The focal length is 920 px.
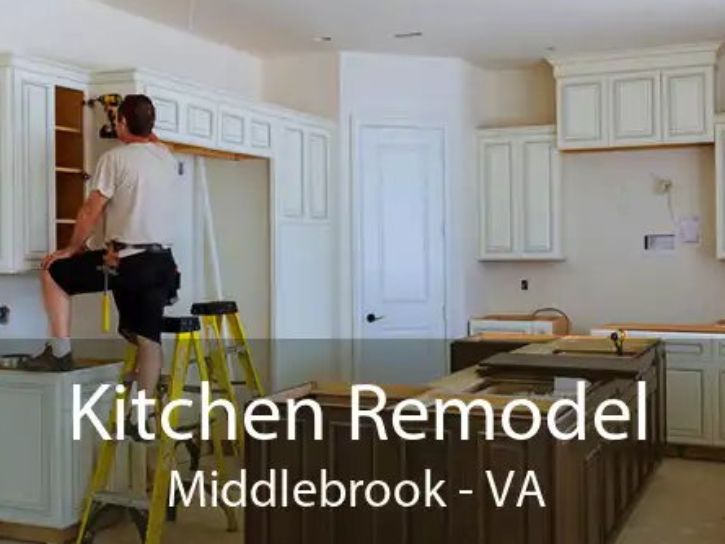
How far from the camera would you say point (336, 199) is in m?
6.54

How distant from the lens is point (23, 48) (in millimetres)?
4694

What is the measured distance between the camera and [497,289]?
7352 millimetres

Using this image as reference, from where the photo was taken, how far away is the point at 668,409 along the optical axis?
5919 millimetres

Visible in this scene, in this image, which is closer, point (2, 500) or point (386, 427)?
point (386, 427)

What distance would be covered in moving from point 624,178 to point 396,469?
4.45m

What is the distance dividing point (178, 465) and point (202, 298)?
111 centimetres

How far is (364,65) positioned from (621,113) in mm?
1849

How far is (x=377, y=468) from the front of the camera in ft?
10.3

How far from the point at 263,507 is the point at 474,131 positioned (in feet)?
14.5

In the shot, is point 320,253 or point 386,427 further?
point 320,253

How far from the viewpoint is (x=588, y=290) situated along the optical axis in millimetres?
7080

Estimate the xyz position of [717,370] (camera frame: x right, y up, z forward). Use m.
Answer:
(2.23, -0.62, 5.80)

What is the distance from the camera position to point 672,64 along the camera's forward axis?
21.0 ft

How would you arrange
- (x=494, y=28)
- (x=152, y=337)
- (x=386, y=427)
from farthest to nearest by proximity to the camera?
(x=494, y=28), (x=152, y=337), (x=386, y=427)

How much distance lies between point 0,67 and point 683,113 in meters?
4.41

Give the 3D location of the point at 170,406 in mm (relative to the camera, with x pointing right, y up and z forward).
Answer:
(-827, -578, 3964)

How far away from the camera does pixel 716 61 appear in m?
6.37

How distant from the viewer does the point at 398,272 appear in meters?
6.73

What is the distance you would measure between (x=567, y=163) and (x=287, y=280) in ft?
7.97

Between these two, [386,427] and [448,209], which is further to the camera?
[448,209]

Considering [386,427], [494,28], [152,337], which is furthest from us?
[494,28]

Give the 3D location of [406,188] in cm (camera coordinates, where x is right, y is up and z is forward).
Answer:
(32, 61, 676)
